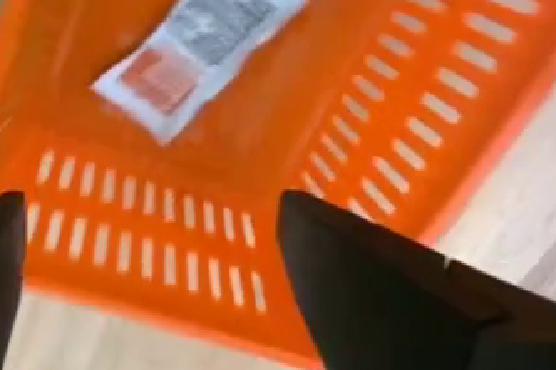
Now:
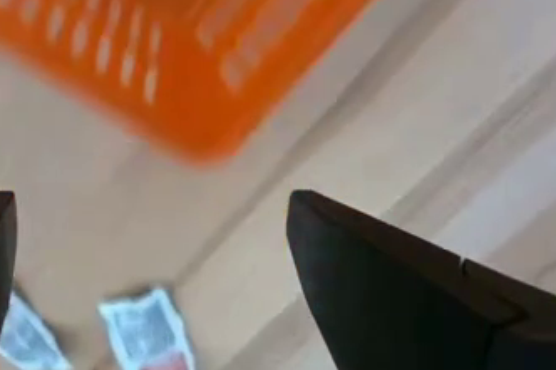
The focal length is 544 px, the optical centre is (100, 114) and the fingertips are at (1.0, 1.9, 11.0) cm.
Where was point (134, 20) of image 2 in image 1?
[226, 220]
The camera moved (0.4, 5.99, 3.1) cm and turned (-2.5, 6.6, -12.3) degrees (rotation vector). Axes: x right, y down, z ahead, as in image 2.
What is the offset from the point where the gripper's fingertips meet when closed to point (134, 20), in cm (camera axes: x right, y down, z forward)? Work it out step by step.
In image 1: (226, 220)
Lens distortion: small
Corrected for the turn = (226, 220) rotated by (2.5, -6.6, 12.3) degrees = (139, 211)
Disparity in y = 211 - 20 = 191 px
Pixels from centre = 211 - 114 = 97 px
Depth = (focal length * move down - pixels from centre * move ahead) / disparity = (544 * 5.99 - 97 * 3.1) / 191 = (3258.56 - 300.7) / 191 = 2957.86 / 191 = 15.5 cm
Right of the camera = (x - centre x) * depth / focal length = (134 - 100) * 15.5 / 544 = 1.0 cm
Down from the camera = (y - centre y) * depth / focal length = (20 - 114) * 15.5 / 544 = -2.7 cm
Offset = (right, down, depth) - fingertips = (1.0, -2.7, 15.5) - (1.0, 1.9, 11.0) = (0.0, -4.6, 4.5) cm
Is that point where the fingertips would close? no
